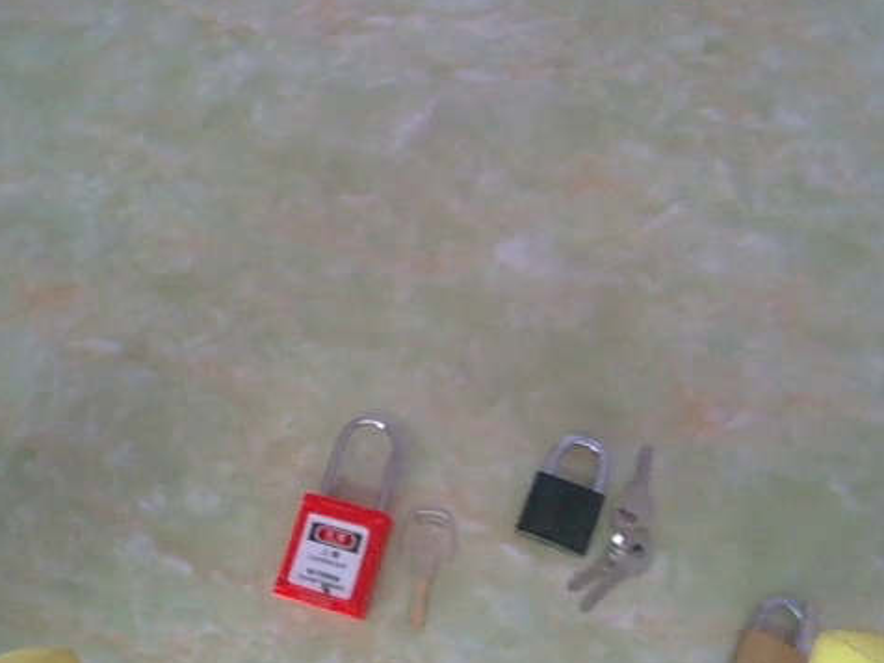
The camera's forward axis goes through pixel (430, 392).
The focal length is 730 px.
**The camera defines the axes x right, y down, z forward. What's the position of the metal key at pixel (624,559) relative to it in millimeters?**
(83, 72, 310)

